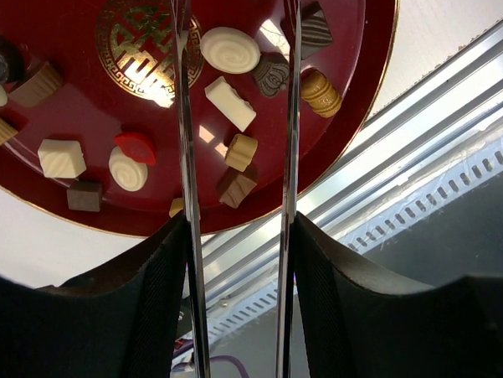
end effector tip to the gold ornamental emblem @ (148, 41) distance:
5.3 inches.
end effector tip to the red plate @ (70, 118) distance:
6.4 inches.
